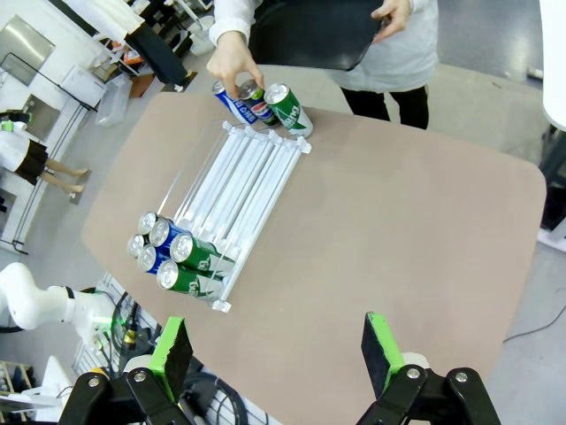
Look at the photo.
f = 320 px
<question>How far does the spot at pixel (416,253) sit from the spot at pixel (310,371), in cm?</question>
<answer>approx 26.5 cm</answer>
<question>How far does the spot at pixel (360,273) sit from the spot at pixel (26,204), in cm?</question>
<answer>approx 457.4 cm</answer>
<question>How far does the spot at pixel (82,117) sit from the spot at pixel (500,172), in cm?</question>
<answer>approx 461.0 cm</answer>
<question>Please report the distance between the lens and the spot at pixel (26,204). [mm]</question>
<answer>The depth is 3354 mm.</answer>
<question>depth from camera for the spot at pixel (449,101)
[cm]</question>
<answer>It's 148.3 cm away.</answer>
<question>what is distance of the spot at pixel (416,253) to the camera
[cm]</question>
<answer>Estimated at 49.8 cm.</answer>
